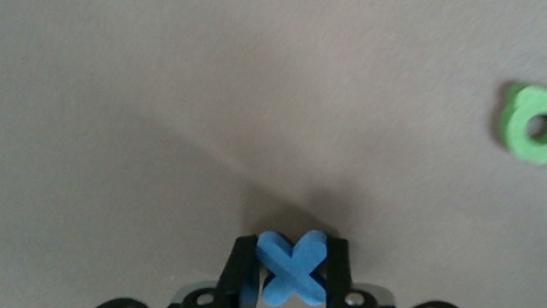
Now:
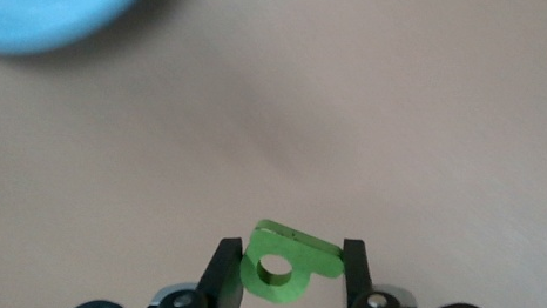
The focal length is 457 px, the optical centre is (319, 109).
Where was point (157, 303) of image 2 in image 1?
on the gripper
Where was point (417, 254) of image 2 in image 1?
out of view
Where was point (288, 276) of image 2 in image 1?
moved
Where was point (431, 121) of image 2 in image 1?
out of view
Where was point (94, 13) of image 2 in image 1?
out of view
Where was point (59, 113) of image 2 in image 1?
out of view
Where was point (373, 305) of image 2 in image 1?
on the gripper
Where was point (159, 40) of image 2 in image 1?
out of view
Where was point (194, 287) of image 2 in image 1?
on the gripper
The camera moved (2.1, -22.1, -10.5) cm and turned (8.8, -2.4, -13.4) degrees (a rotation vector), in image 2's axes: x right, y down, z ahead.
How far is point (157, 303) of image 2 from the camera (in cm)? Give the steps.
In image 1: it moves with the camera, so can't triangulate
Depth by eye ≈ 12.2 cm
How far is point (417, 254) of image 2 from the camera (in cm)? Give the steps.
In image 1: out of view, so can't triangulate
Depth by eye ≈ 24.2 cm
